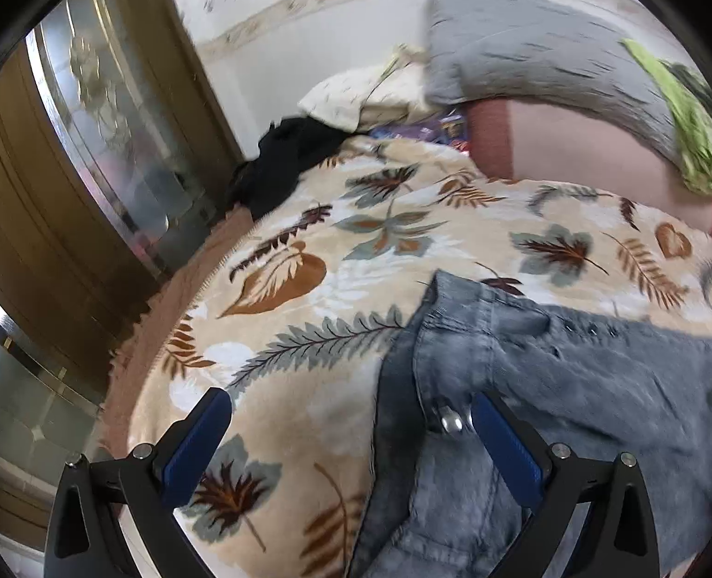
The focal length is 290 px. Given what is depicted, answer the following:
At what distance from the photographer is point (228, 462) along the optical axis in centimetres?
22.7

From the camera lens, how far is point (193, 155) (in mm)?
831

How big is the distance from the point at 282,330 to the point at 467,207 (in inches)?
13.74

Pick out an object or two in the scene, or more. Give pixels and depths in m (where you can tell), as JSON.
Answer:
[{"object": "glass-panelled wooden door", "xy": [88, 185]}, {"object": "pants", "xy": [559, 383], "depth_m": 0.165}, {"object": "black garment", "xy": [286, 158], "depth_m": 0.572}]

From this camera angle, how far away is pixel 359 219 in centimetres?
43.4

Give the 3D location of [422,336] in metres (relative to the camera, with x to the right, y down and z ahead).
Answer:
(0.061, 0.043, 0.252)

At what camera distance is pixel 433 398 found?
0.214 meters

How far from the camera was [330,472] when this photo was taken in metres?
0.207

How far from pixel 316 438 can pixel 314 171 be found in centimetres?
56.7

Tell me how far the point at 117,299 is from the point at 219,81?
87.8 centimetres

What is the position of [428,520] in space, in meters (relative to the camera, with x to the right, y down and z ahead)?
(0.051, 0.154, 0.138)

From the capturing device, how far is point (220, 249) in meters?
0.503

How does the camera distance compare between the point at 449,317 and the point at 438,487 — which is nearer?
the point at 438,487

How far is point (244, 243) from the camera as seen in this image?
499mm

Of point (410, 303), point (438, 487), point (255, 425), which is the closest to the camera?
point (438, 487)

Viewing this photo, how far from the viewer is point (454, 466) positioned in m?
0.165

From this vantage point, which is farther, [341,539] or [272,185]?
[272,185]

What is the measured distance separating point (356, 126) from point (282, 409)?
58.7 centimetres
